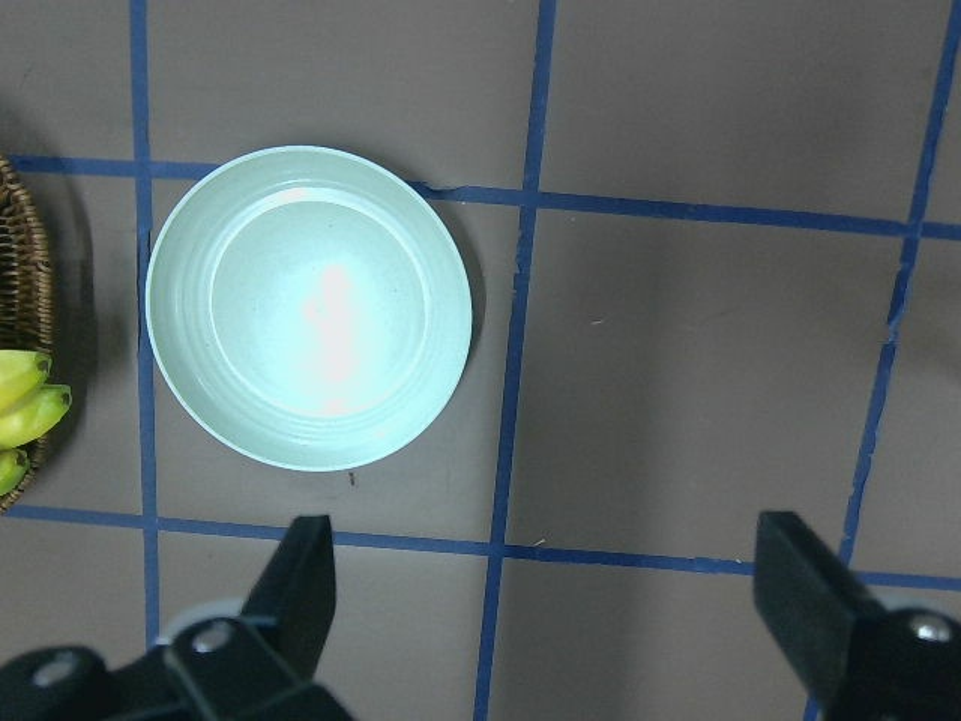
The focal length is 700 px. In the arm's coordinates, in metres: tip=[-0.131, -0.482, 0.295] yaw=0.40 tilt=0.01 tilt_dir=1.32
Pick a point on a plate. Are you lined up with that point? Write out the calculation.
Plate: pixel (308, 292)
Where the gripper would land: (517, 328)
Offset right in the image ≈ -0.131 m
Offset up in the image ≈ 0.026 m
Image right, in the arm's axes = (cos(yaw), sin(yaw)) = (cos(0.40), sin(0.40)) = (0.921, 0.389)
Image up, in the arm's axes = (-sin(yaw), cos(yaw)) = (-0.389, 0.921)
Move = offset right × image right + offset up × image up = -0.131 × (0.921, 0.389) + 0.026 × (-0.389, 0.921) = (-0.131, -0.027) m
Goal = tip + move = (-0.131, -0.482) + (-0.131, -0.027) = (-0.262, -0.509) m
Length of the move = √((-0.131)² + (-0.027)²) = 0.134 m
Lined up (within 0.02 m)? 0.134 ≥ 0.02, so no
